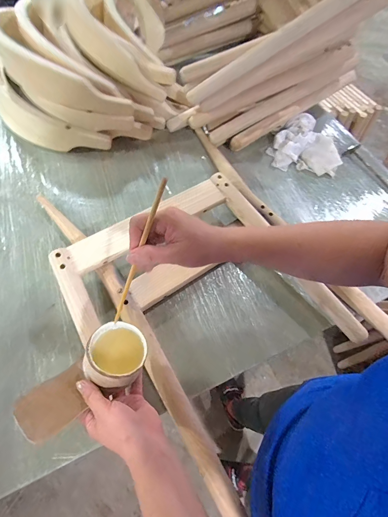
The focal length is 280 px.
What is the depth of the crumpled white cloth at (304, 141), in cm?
73.5
